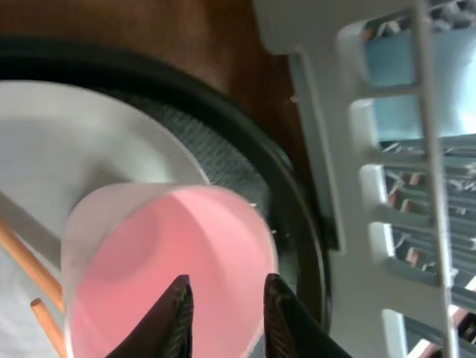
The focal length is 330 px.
Q1. So that the arms' paths don't cross, which object should the left-hand arm in the image handle, the pink cup at (154,231) or the light-blue cup at (474,61)?
A1. The pink cup.

Q2. For an arm entering from the right edge of the camera's view, which of the pink cup at (154,231) or the light-blue cup at (474,61) is first in line?
A2. The light-blue cup.

